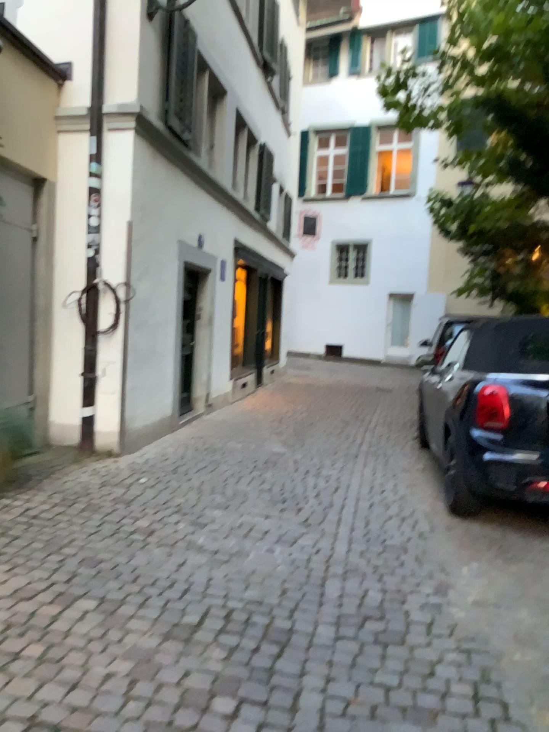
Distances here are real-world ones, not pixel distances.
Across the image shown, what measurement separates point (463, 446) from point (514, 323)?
39.0 inches

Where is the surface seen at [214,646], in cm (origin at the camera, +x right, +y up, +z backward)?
(-23, -114, -240)

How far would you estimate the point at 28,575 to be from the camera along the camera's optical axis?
2.89 metres

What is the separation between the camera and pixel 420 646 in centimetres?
249

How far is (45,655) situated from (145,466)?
9.06 ft

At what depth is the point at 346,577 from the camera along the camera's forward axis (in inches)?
124

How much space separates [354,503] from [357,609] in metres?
1.67

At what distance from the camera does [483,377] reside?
4.04 m

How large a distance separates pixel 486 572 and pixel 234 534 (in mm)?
1431

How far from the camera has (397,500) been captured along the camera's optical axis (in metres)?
4.56

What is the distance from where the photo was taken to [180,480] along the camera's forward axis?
183 inches

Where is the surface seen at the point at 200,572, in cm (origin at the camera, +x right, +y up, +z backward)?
(-37, -108, -307)

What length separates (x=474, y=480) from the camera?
389cm

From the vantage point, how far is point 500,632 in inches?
103

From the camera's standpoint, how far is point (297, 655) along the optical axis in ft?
7.86

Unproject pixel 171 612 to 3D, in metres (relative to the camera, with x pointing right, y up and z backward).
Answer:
(-0.44, -1.11, -2.64)

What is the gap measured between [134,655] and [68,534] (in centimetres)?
129
